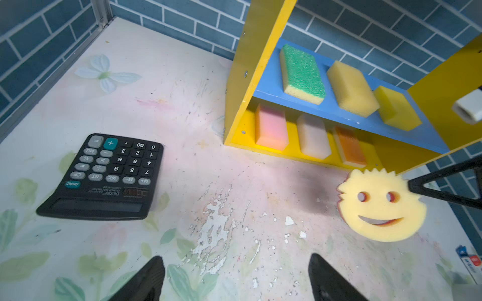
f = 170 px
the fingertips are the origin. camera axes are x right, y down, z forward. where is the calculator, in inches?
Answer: (-7.2, -0.8, 5.9)
